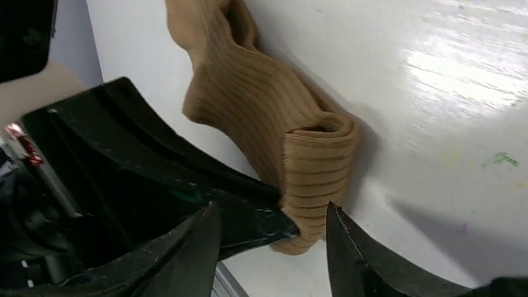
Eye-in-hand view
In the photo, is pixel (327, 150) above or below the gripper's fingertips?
above
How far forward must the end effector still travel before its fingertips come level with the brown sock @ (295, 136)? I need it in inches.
1.0 in
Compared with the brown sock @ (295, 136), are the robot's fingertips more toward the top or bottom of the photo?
bottom
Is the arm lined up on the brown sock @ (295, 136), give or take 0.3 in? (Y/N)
N
